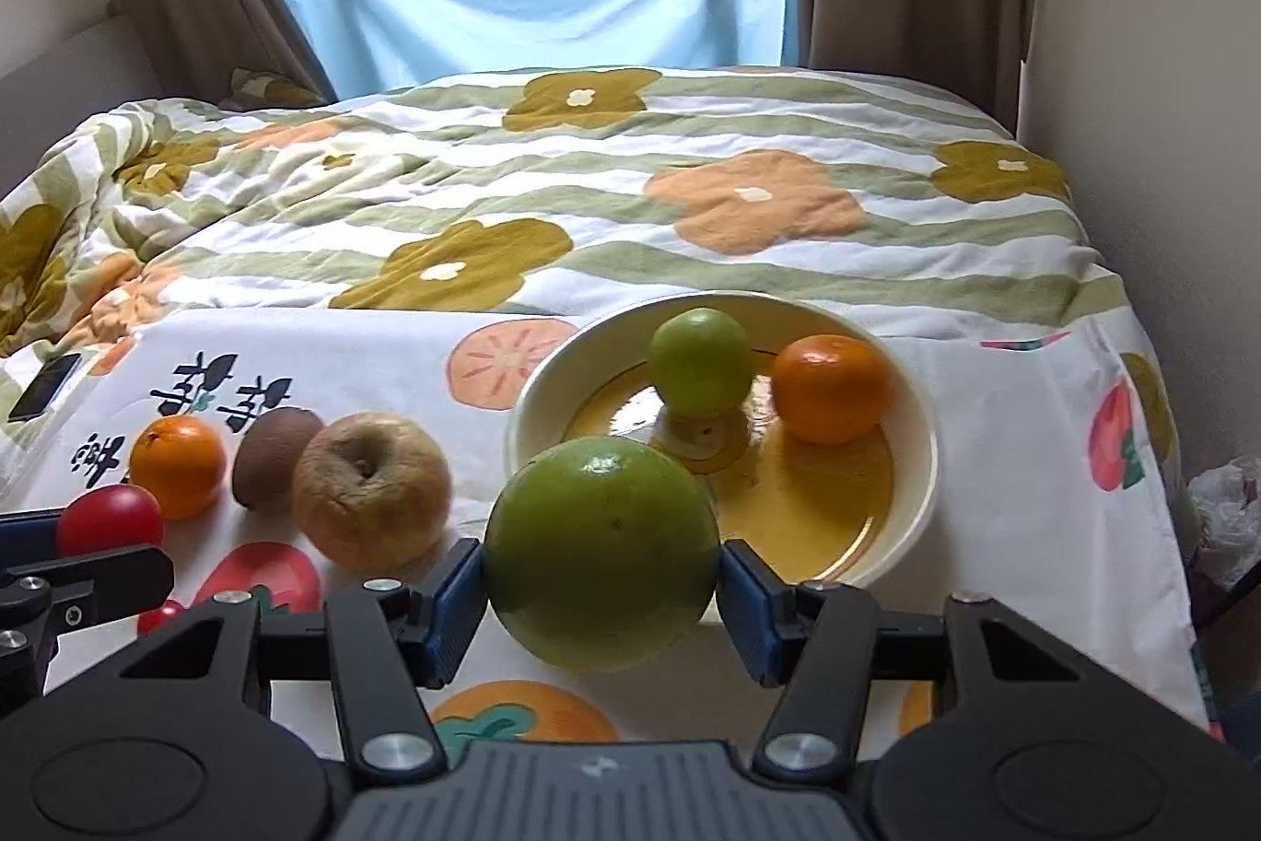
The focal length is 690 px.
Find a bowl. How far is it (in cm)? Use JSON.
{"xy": [924, 470], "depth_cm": 27.4}
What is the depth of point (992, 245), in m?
0.716
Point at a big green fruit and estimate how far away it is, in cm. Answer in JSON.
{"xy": [601, 553], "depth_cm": 11.8}
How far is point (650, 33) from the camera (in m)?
1.443
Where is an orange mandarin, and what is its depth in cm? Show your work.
Position in the image: (832, 389)
Endpoints: (833, 334), (833, 447)
Apparent size = 447 − 334 = 113 px
Real size ≈ 5.3 cm
Distance from the camera = focal length × real size ÷ apparent size = 690 × 5.3 ÷ 113 = 32.4 cm
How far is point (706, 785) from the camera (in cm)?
5.2
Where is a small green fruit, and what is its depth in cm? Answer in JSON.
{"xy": [700, 364], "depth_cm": 31.6}
